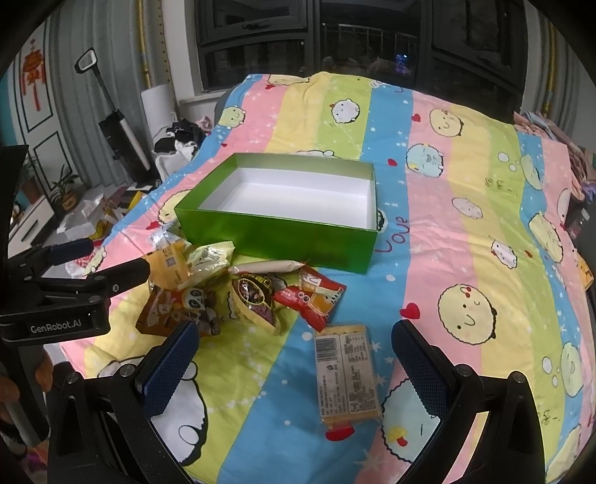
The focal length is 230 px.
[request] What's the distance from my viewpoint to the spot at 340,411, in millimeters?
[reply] 163 mm
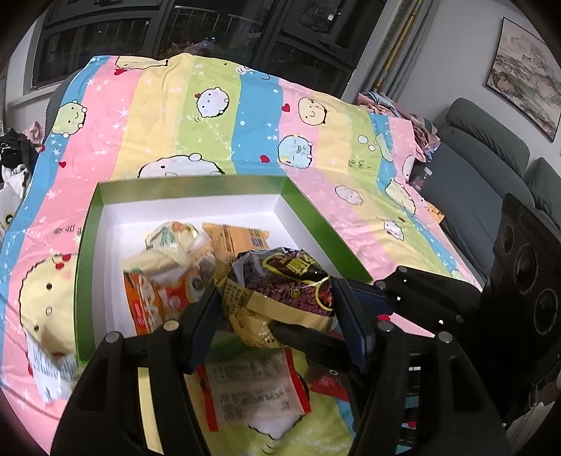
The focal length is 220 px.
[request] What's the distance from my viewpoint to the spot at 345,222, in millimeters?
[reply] 410 mm
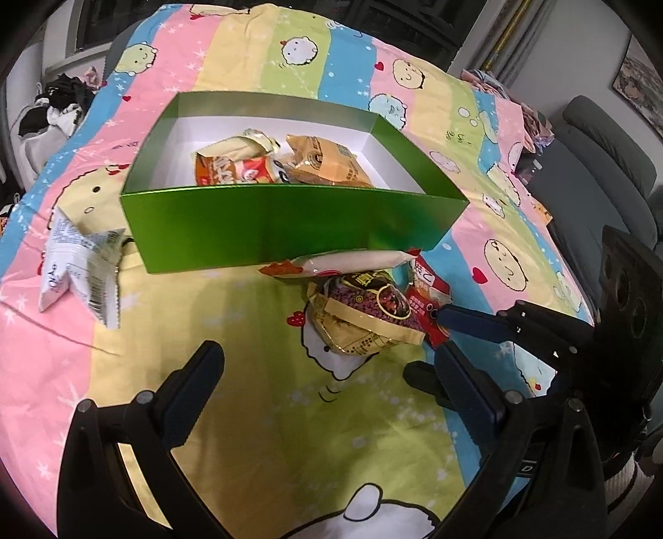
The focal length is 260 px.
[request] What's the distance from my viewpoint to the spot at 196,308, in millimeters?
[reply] 150 mm
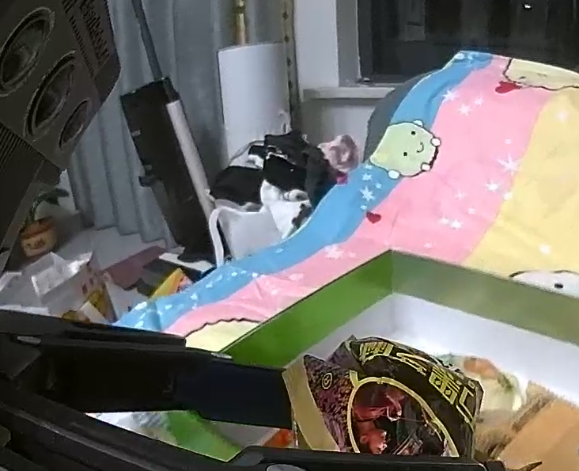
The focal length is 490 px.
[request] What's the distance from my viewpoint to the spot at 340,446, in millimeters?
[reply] 91 mm
